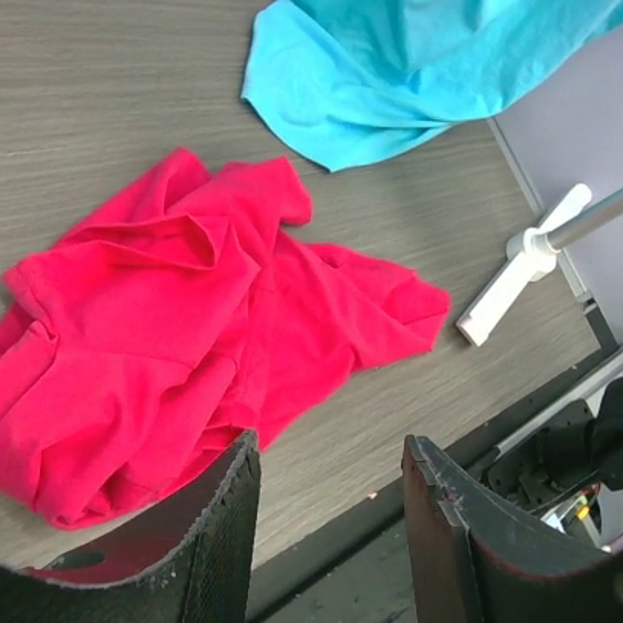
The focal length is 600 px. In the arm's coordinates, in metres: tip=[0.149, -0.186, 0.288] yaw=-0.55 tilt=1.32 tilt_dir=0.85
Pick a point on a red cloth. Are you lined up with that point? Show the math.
Red cloth: pixel (176, 325)
Going straight down, the gripper lands at: (94, 548)
Offset right in the picture ~ 0.018 m
Offset up in the picture ~ 0.132 m
Picture right, in the arm's axes = (cos(yaw), sin(yaw)) = (cos(-0.55), sin(-0.55)) = (0.853, -0.523)
Picture up, in the arm's axes = (-sin(yaw), cos(yaw)) = (0.523, 0.853)
Move = offset right * picture right + offset up * picture up = 0.018 * (0.853, -0.523) + 0.132 * (0.523, 0.853) = (0.084, 0.103) m
New position = tip + move = (0.149, -0.186) + (0.084, 0.103) = (0.233, -0.083) m
Distance to move = sqrt(0.084**2 + 0.103**2) = 0.133 m
Lined up (within 0.02 m)? 0.133 >= 0.02, so no
